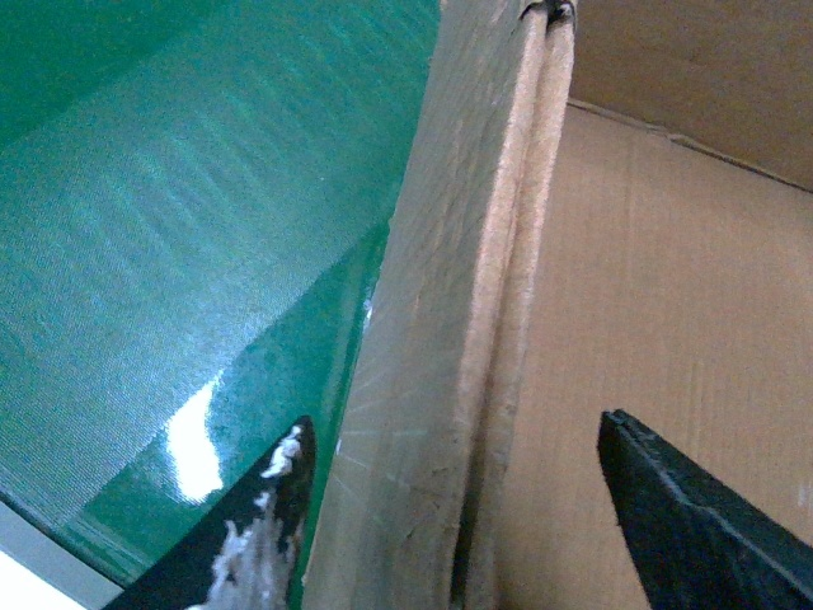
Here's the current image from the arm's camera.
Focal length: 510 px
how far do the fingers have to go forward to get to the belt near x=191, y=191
19.4 centimetres
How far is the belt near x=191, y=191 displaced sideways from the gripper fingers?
Left 12.8 centimetres
